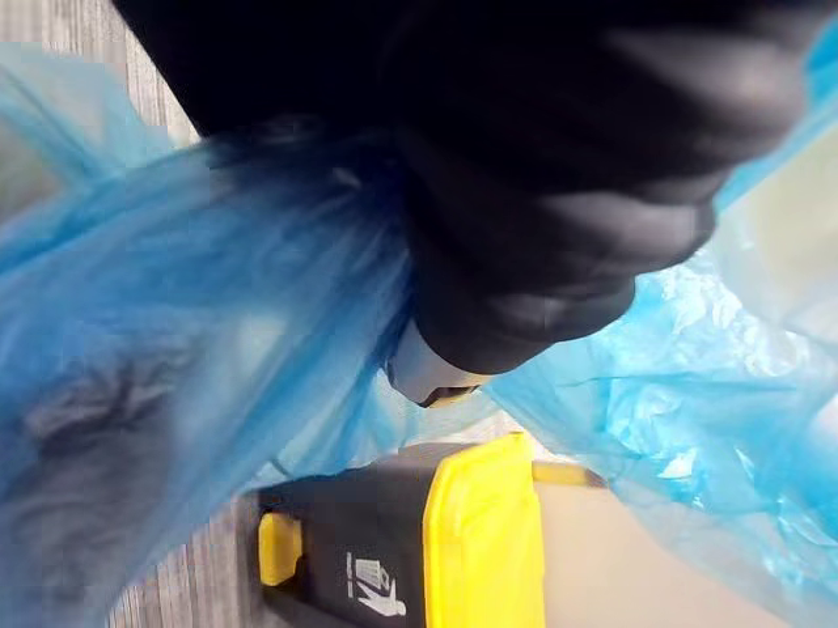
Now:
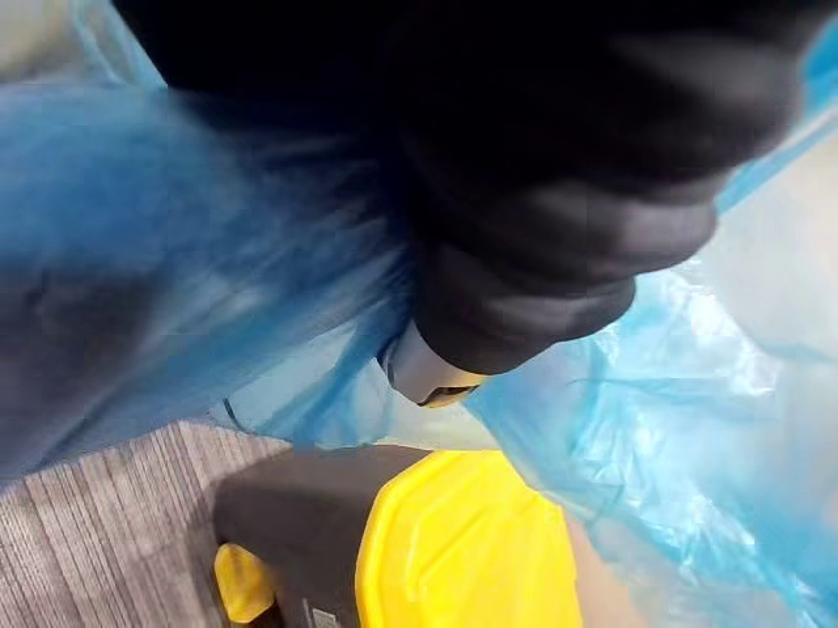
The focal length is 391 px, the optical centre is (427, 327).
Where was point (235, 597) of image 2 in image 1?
[269, 560]
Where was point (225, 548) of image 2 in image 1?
[268, 517]
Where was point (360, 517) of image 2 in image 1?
[425, 480]
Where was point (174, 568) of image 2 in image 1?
[223, 528]
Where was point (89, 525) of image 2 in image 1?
hidden
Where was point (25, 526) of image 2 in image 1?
hidden
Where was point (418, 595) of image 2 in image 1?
[462, 533]
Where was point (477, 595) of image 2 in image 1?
[489, 550]
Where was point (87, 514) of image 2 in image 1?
hidden
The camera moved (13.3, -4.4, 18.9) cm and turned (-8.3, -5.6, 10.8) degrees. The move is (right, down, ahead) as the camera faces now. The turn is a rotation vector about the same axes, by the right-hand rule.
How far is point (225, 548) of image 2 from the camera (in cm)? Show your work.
In image 1: (268, 517)
Lens distortion: small
Corrected for the turn = (268, 517) rotated by (8.3, 5.6, -10.8) degrees = (348, 467)
Disparity in x = 348 − 225 = 123 px
Pixels from centre = 348 − 427 = -79 px
Depth = (focal length × move right − pixels from centre × move ahead) ÷ disparity = (391 × 13.3 − (-79) × 18.9) ÷ 123 = (5200.3 − (-1493.1)) ÷ 123 = 6693.4 ÷ 123 = 54.4 cm
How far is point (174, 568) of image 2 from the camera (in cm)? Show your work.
In image 1: (223, 528)
Lens distortion: small
Corrected for the turn = (223, 528) rotated by (8.3, 5.6, -10.8) degrees = (312, 482)
Disparity in x = 312 − 174 = 138 px
Pixels from centre = 312 − 427 = -115 px
Depth = (focal length × move right − pixels from centre × move ahead) ÷ disparity = (391 × 13.3 − (-115) × 18.9) ÷ 138 = (5200.3 − (-2173.5)) ÷ 138 = 7373.8 ÷ 138 = 53.4 cm
